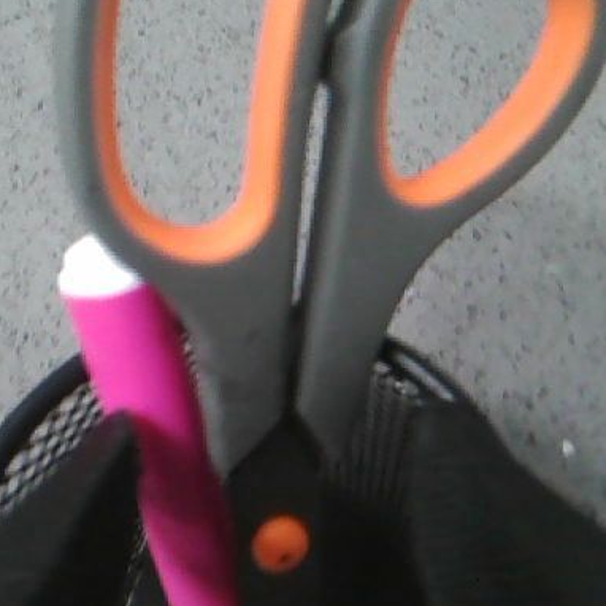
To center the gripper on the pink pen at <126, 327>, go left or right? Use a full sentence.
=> The lateral correction needed for the pink pen at <126, 327> is to the left.
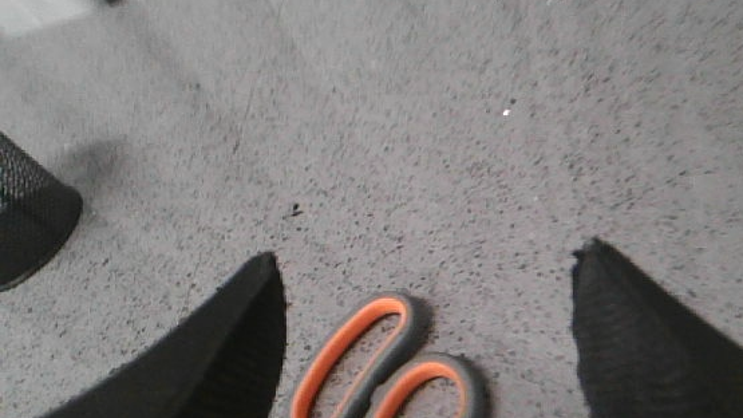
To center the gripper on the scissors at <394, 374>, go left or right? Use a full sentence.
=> The lateral correction needed for the scissors at <394, 374> is to the left.
